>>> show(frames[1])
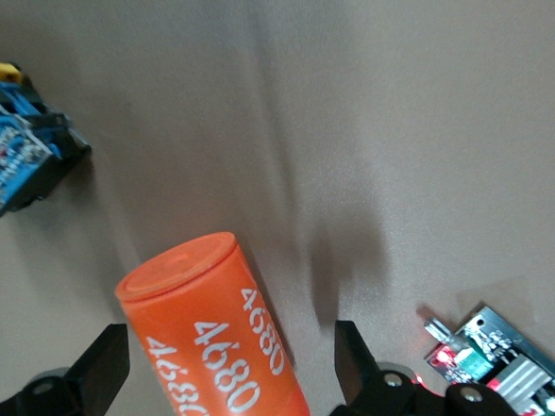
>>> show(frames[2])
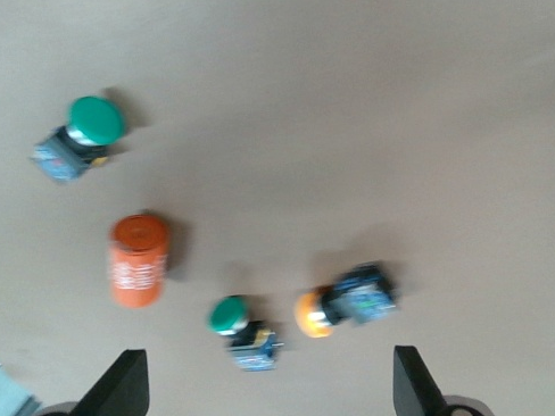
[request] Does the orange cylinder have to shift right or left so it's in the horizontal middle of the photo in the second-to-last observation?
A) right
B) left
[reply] A
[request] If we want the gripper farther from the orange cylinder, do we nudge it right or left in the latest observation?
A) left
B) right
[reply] B
